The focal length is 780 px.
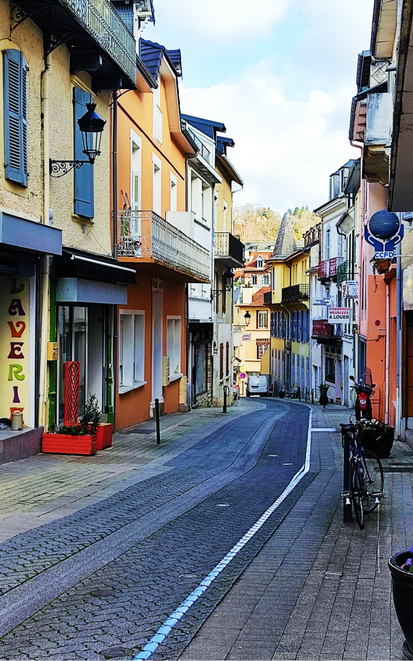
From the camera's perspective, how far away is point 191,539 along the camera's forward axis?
7301mm

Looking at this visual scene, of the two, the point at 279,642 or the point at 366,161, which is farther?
the point at 366,161

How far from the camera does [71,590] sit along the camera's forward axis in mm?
5723

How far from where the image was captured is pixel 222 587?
19.2ft

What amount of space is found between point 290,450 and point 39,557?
30.0ft

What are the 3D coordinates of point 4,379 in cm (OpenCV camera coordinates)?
(-310, 76, 1194)

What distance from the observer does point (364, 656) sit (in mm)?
4477

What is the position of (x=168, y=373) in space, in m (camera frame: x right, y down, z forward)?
(-1.11, 1.26, 22.89)

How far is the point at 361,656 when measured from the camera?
14.7 ft

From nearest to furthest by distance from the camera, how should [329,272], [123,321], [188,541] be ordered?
[188,541] < [123,321] < [329,272]

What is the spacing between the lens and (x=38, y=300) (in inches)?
473

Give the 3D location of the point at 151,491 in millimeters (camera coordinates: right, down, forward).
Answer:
(-678, 2003, 9672)

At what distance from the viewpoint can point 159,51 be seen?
20547mm

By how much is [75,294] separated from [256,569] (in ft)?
23.9

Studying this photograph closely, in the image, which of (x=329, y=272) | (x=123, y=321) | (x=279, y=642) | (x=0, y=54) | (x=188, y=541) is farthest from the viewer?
(x=329, y=272)

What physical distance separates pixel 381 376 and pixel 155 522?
1372 cm

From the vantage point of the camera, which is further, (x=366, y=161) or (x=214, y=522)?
(x=366, y=161)

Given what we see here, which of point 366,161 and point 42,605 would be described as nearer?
point 42,605

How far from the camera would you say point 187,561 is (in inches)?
258

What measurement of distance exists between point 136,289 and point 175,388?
21.5 feet

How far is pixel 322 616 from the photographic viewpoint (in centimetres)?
514

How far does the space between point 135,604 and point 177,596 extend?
35cm

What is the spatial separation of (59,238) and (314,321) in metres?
35.4
